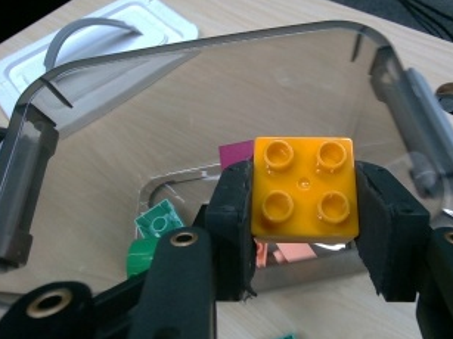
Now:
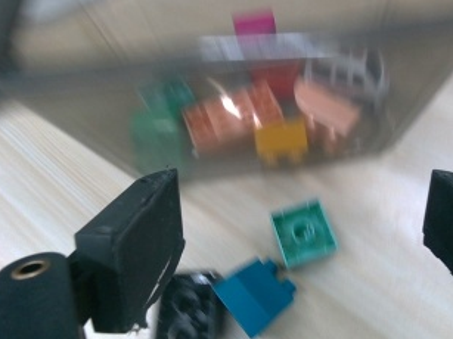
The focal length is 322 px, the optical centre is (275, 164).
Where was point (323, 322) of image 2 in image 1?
out of view
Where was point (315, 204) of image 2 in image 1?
[289, 337]
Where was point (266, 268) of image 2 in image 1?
out of view
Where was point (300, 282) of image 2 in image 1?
out of view
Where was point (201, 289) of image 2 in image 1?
out of view
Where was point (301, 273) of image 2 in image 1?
out of view
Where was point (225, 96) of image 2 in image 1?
hidden
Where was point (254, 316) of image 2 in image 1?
out of view
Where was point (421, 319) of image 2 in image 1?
out of view
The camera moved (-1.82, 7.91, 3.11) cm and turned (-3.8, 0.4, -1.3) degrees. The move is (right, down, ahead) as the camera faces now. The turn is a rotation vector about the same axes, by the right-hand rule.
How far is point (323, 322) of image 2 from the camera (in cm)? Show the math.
In image 1: out of view, so can't triangulate
Estimated depth ≈ 18.4 cm
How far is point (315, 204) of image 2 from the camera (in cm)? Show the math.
In image 1: (289, 337)
Lens distortion: small
Corrected for the turn = (289, 337) rotated by (3.8, -0.4, 1.3) degrees = (283, 311)
Disparity in y = 311 - 204 = 107 px
Pixels from centre = 311 - 164 = 147 px
Depth = (focal length · move down - pixels from centre · move ahead) / disparity = (322 · 7.91 - 147 · 3.11) / 107 = (2547.02 - 457.17) / 107 = 2089.85 / 107 = 19.5 cm
